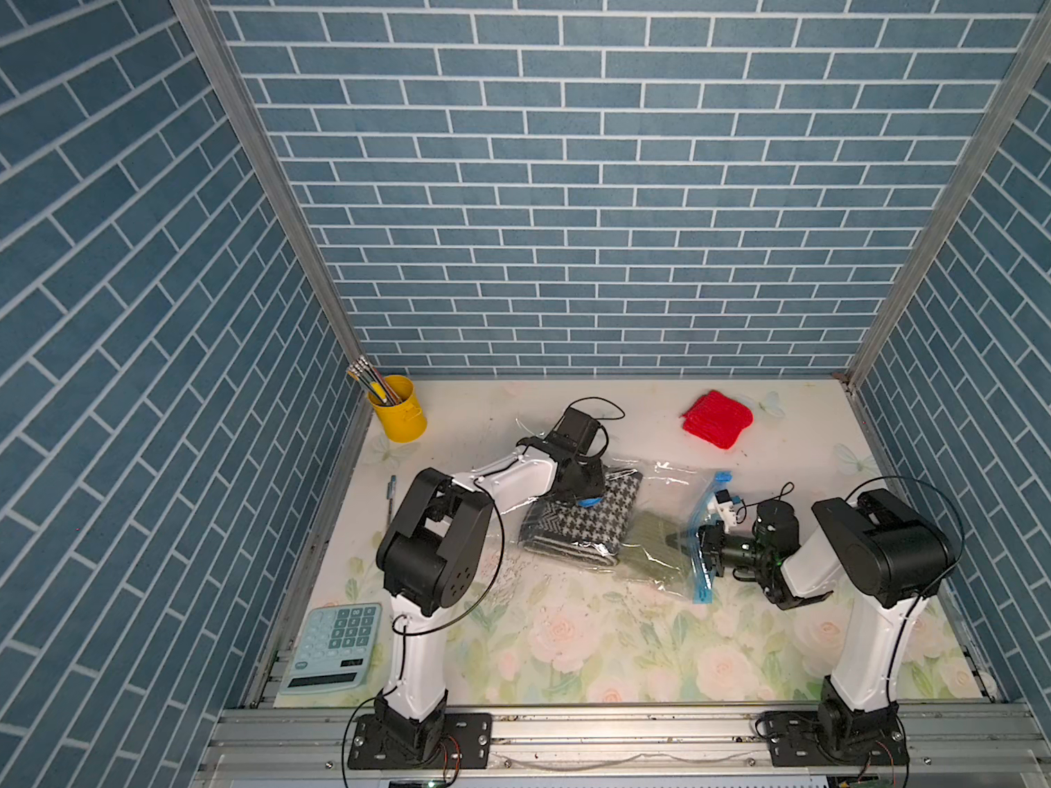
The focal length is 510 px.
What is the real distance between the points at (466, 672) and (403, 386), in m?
0.583
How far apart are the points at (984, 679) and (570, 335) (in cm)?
99.9
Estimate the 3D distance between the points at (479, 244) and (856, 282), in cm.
78.0
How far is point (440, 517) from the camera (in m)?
0.585
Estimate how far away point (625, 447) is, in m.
1.103
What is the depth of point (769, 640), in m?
0.850
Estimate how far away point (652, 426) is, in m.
1.147
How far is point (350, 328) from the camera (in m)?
1.134
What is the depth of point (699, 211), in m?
0.945
